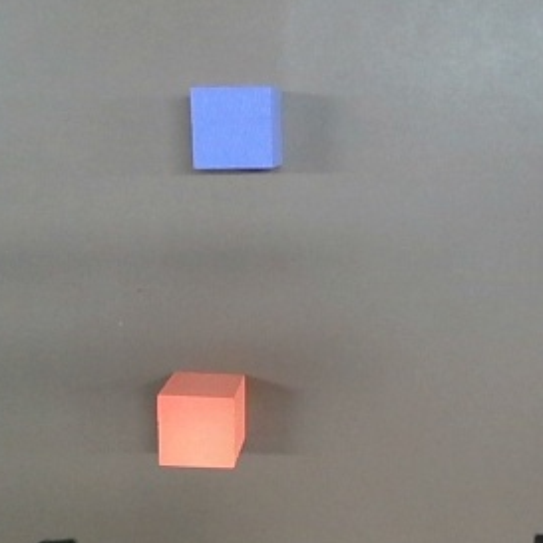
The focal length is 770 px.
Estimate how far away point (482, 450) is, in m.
0.677
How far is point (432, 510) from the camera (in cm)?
69.0
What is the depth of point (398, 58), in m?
0.611
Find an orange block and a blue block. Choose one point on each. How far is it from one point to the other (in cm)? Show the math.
Orange block: at (201, 404), depth ≈ 61.8 cm
Blue block: at (237, 122), depth ≈ 56.6 cm
Difference across the image ≈ 22.0 cm
Depth difference = 61.8 - 56.6 = 5.2 cm
Distance = sqrt(difference across the image^2 + depth difference^2) = sqrt(22.0^2 + 5.2^2) = 22.6 cm
